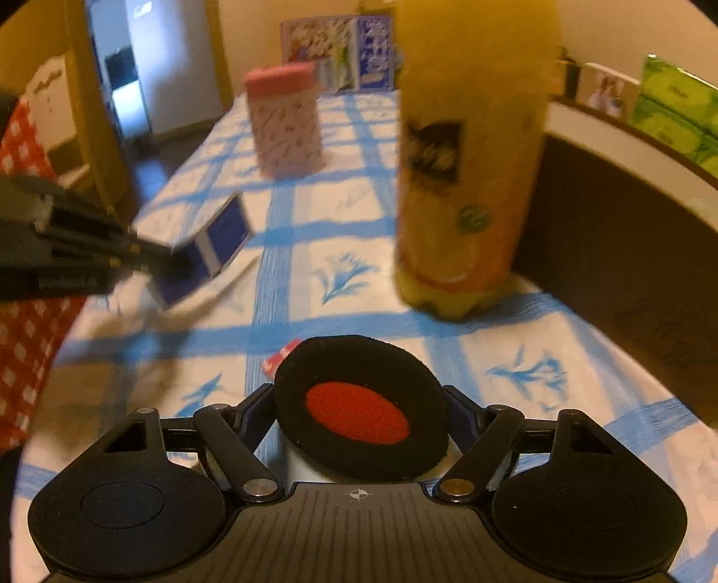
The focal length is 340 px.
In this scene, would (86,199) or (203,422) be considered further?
(86,199)

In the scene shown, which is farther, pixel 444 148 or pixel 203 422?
pixel 444 148

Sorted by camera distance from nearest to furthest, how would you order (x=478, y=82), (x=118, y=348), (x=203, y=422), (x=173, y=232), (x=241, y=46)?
(x=203, y=422)
(x=478, y=82)
(x=118, y=348)
(x=173, y=232)
(x=241, y=46)

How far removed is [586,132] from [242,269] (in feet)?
1.40

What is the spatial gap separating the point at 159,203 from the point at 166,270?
0.26 metres

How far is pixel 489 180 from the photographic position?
149 millimetres

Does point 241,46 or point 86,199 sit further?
point 241,46

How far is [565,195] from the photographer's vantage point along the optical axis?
177mm

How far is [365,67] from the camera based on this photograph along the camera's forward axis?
0.69 meters

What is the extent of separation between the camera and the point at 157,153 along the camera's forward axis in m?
2.27

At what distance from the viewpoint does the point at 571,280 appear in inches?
8.12

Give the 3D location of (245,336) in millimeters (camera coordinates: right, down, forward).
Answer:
(-76, 18, 215)

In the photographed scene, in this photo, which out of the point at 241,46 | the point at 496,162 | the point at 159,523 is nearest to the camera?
the point at 159,523

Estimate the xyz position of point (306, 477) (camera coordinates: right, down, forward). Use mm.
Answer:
(-26, 84, 151)

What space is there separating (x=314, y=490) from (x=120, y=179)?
2525 mm

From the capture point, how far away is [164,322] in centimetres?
22.5

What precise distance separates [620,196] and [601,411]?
131 mm

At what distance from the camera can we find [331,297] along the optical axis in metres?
0.24

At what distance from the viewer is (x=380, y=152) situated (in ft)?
1.38

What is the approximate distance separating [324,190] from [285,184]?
0.177 feet

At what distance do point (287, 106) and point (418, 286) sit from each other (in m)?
0.26

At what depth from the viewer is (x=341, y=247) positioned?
27.7cm

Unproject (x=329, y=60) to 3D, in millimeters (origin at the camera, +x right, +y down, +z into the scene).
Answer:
(-73, -619, 664)
